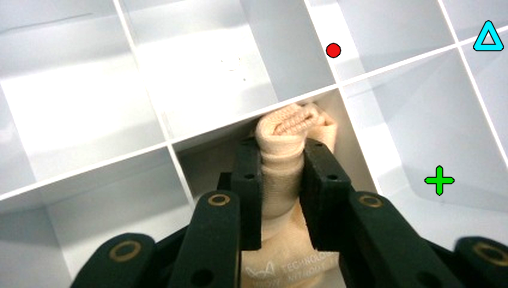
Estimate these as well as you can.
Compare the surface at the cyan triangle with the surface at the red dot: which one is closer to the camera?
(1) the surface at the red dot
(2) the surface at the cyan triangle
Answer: (2)
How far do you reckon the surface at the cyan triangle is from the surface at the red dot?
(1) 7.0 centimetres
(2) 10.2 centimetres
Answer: (1)
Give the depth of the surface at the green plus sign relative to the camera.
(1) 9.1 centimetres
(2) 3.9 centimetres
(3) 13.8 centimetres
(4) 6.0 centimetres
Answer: (3)
